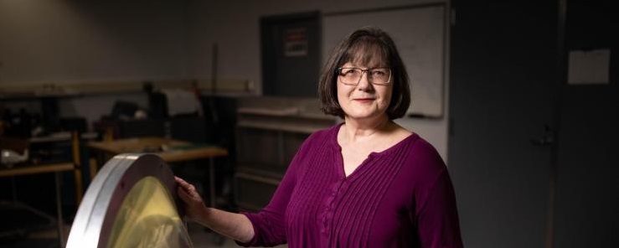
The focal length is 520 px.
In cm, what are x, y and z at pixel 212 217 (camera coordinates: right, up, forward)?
(-22, -22, 121)

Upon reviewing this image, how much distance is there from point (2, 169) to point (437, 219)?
2886mm

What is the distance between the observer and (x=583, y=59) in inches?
98.5

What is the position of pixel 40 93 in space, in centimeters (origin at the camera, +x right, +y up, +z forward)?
(-244, 28, 474)

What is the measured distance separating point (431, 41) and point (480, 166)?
3.01ft

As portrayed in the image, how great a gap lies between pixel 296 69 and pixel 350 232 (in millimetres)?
3711

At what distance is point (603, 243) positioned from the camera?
2518mm

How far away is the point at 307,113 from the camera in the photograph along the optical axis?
13.4ft

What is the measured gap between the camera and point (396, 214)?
1.07 meters

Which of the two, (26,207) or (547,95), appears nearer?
(547,95)

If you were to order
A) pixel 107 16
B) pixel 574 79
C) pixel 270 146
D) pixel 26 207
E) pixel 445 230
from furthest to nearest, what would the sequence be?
pixel 107 16 → pixel 270 146 → pixel 26 207 → pixel 574 79 → pixel 445 230

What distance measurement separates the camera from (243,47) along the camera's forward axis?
5113 mm

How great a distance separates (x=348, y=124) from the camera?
4.17 ft

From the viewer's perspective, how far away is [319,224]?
1164mm

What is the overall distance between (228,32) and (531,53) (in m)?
3.29

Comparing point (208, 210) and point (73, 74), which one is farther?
point (73, 74)

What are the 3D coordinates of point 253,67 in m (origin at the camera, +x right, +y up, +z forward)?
(-0.54, 0.55, 5.04)

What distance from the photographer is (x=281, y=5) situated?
4.67 meters

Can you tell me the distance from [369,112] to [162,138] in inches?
138

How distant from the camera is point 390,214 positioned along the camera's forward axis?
1073 mm

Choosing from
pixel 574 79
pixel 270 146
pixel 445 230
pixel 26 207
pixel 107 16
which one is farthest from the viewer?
pixel 107 16

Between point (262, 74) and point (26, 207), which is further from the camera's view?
point (262, 74)

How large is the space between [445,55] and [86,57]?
3641 millimetres
